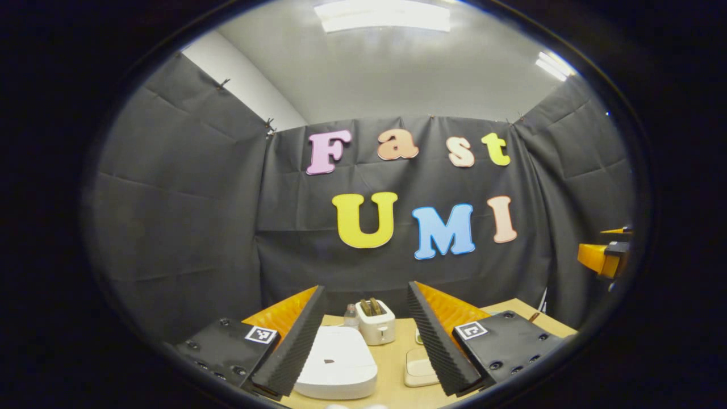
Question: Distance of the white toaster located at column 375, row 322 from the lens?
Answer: 57.6 cm

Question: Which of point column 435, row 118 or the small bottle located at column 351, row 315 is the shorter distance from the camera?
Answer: The small bottle located at column 351, row 315

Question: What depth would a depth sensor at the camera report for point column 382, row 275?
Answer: 93.4 cm

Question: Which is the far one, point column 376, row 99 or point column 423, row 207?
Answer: Point column 376, row 99

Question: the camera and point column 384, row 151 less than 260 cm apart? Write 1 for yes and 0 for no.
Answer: 1

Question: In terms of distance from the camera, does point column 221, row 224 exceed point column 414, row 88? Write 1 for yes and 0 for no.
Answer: 0

